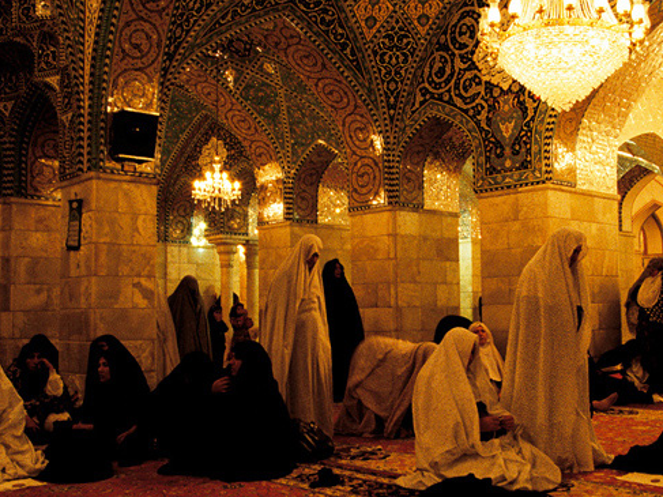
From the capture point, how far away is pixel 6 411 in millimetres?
4439

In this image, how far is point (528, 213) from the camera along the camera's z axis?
7006mm

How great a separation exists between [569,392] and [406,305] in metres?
4.50

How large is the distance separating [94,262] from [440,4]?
417cm

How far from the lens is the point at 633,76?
23.4 ft

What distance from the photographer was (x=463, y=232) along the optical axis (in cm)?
1276

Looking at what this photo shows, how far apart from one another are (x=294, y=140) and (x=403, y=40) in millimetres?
2289

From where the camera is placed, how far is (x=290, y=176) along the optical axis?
9810 millimetres

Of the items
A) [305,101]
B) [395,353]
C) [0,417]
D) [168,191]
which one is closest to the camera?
[0,417]

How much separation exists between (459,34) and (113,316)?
4287 millimetres

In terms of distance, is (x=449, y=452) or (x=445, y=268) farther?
(x=445, y=268)

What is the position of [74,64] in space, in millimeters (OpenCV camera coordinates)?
(-2176, -1559, 6601)

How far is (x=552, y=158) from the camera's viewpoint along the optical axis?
22.7 feet

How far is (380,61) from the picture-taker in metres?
8.05

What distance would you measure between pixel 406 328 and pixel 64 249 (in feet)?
11.7

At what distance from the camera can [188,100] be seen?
1069 cm

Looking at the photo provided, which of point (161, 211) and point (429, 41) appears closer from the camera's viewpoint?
point (429, 41)

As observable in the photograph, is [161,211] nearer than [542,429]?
No

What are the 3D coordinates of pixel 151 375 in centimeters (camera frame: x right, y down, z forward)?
(-149, 105, 641)

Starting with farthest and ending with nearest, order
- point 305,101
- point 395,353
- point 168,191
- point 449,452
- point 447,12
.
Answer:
point 168,191
point 305,101
point 447,12
point 395,353
point 449,452

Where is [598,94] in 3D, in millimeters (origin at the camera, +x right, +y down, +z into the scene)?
(2483, -1433, 6931)

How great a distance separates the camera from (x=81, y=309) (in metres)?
6.30

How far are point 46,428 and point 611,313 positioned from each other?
5.14 m
